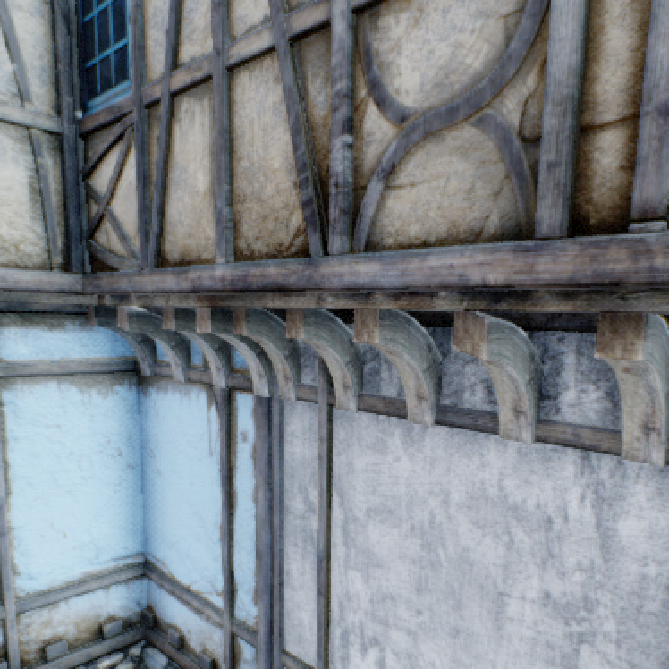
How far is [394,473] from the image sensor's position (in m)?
2.90

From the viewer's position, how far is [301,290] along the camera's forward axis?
245cm

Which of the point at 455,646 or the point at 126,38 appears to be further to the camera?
the point at 126,38

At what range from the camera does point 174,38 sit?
3158 millimetres

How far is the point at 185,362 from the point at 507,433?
266 centimetres

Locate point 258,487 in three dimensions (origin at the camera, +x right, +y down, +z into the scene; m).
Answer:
(-0.49, 1.02, 3.70)

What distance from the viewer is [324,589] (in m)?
3.24

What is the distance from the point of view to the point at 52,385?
178 inches

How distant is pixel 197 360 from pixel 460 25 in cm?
294

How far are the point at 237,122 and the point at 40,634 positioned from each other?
13.5ft

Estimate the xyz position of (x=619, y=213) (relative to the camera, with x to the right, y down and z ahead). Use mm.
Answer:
(779, -319, 1562)

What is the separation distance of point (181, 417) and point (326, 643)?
2041mm

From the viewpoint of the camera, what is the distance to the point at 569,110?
164cm

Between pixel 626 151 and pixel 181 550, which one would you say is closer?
pixel 626 151

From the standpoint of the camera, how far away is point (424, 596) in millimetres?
2745

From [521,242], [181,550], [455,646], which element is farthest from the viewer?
[181,550]

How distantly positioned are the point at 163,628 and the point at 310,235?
13.3 ft

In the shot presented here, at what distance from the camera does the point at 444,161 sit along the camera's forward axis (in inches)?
78.4

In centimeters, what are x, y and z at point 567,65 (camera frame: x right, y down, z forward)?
(65, -72, 165)

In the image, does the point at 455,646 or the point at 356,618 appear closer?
the point at 455,646

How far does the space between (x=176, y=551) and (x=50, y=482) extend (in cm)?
109

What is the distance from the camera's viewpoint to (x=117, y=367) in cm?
482

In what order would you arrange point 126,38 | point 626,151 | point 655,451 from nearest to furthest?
point 626,151
point 655,451
point 126,38
